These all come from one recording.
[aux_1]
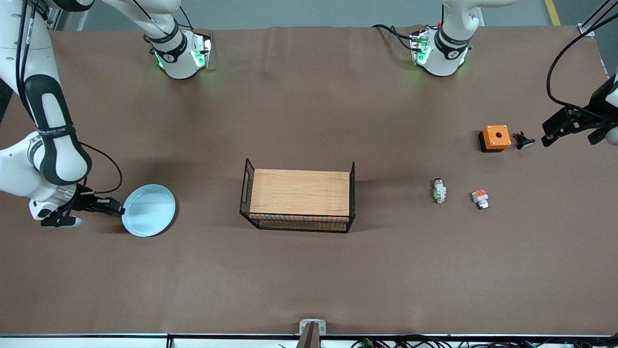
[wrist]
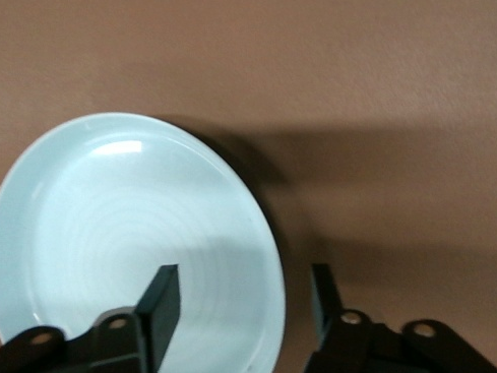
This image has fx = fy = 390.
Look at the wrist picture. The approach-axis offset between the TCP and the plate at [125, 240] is 70 millimeters.
